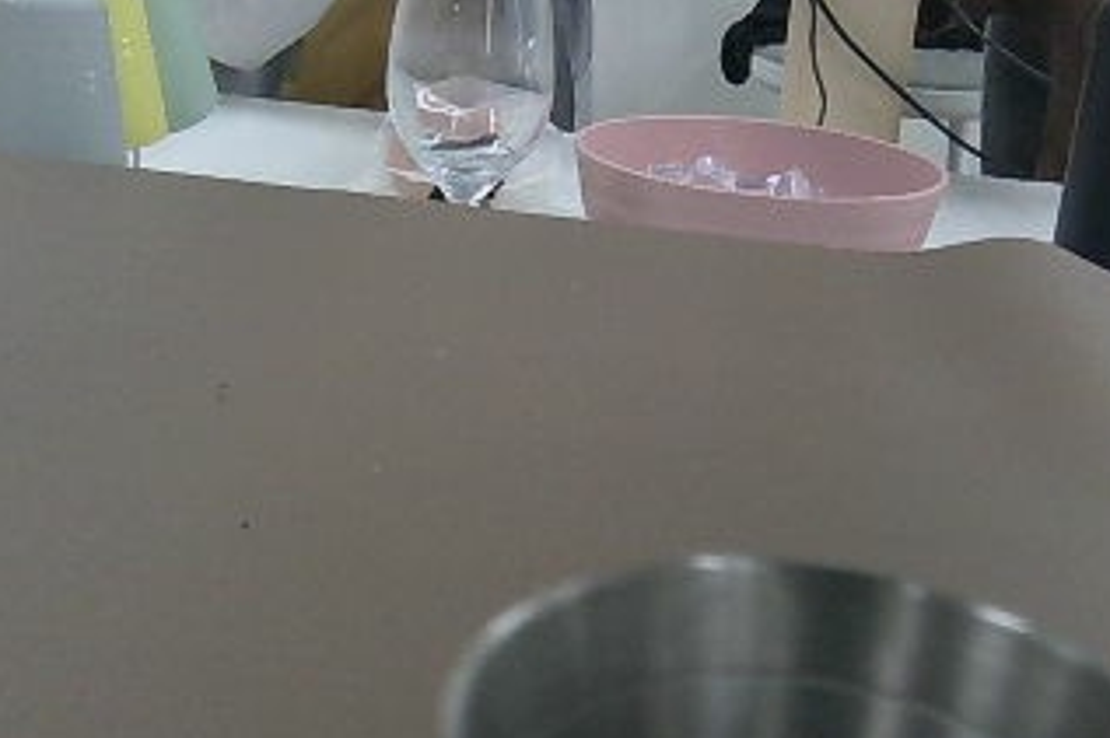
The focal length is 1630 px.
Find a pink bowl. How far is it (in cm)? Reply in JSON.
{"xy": [873, 215], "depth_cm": 78.0}
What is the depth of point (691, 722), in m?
0.123
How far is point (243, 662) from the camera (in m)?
0.323
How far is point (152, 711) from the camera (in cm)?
30.4
